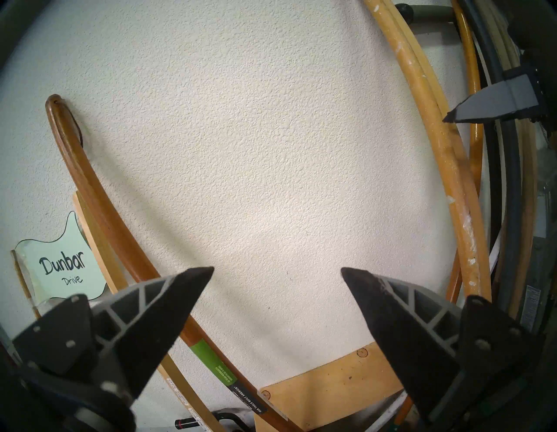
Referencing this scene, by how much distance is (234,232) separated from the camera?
35.3 cm

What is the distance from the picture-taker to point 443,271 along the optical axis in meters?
0.489

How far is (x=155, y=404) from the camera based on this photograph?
1.519 ft

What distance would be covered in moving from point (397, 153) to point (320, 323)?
1.258ft

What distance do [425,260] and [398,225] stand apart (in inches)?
5.58

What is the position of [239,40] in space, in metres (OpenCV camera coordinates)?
(-0.054, -0.246, 0.268)

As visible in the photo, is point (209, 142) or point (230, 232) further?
point (230, 232)

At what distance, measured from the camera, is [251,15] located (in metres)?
0.258

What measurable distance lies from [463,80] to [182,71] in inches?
20.83

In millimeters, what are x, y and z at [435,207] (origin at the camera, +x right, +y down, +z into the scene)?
(339, -17, 420)

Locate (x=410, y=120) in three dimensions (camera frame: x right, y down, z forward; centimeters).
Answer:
(23.9, -16.9, 35.1)

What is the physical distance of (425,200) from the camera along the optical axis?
0.409 meters

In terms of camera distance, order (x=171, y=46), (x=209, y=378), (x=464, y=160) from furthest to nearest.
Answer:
(x=209, y=378) > (x=171, y=46) > (x=464, y=160)

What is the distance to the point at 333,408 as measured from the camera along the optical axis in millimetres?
409

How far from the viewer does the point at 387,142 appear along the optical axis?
35.6 cm

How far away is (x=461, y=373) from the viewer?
41mm

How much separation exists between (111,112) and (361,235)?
465 mm

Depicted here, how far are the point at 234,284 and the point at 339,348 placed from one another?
13.15 inches

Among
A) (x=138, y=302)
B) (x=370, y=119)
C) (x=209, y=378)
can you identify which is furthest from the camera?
(x=209, y=378)

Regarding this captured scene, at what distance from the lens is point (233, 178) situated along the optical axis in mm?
326

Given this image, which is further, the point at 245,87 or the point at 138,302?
the point at 245,87

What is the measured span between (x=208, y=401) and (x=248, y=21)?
2.692 ft

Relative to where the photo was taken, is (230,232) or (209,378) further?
(209,378)
